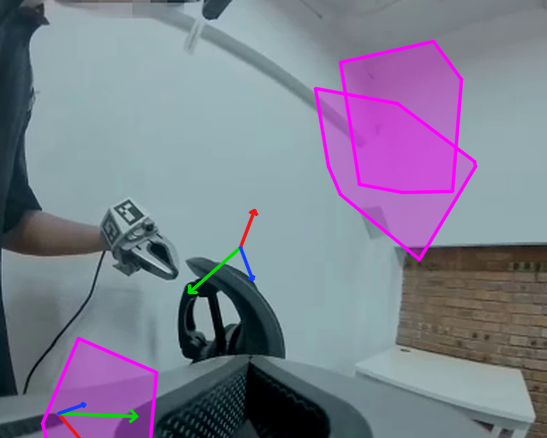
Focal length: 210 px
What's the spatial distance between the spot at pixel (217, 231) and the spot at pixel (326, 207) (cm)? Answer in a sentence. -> The segment joining the spot at pixel (217, 231) and the spot at pixel (326, 207) has a length of 61.3 cm.
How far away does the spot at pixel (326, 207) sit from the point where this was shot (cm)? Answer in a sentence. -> The distance between the camera and the spot at pixel (326, 207) comes out to 109.1 cm.
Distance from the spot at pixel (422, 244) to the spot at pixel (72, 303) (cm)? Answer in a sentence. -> The distance from the spot at pixel (72, 303) to the spot at pixel (422, 244) is 161.1 cm.
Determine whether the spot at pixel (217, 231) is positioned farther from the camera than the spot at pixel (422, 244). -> no
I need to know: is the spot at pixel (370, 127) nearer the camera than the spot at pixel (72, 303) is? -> no
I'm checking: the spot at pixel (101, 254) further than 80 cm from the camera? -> no
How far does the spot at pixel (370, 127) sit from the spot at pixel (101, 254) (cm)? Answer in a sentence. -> The straight-line distance between the spot at pixel (101, 254) and the spot at pixel (370, 127) is 169.4 cm.
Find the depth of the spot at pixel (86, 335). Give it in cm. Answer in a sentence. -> The spot at pixel (86, 335) sits 39.6 cm from the camera.
